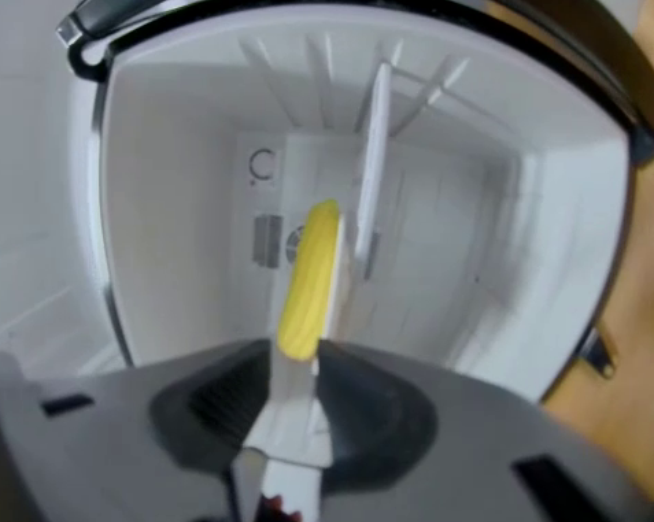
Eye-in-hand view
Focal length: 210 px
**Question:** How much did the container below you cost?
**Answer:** Can't tell from the photo

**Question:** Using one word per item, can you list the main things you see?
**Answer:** Corn, container, gripper

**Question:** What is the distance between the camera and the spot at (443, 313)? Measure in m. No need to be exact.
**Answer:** About 0.33 m.

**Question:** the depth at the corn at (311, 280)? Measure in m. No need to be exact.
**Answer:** About 0.17 m.

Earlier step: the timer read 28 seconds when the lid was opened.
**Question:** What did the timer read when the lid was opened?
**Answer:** 28 seconds

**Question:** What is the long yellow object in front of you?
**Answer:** It looks like corn

